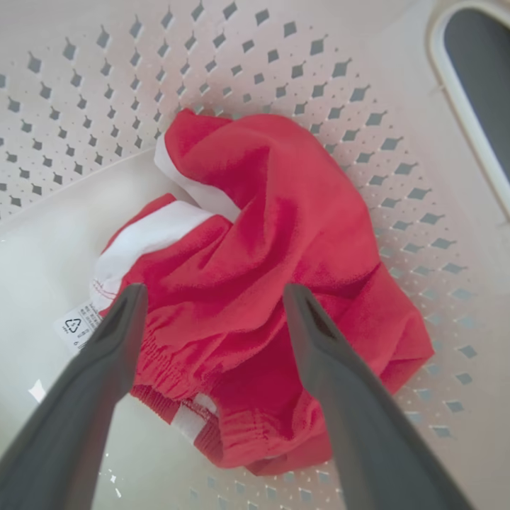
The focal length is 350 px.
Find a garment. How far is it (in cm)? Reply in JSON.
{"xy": [275, 231], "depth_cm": 13.1}
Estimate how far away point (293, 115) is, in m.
0.169
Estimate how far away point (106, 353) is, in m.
0.080
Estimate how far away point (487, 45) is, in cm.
10.4
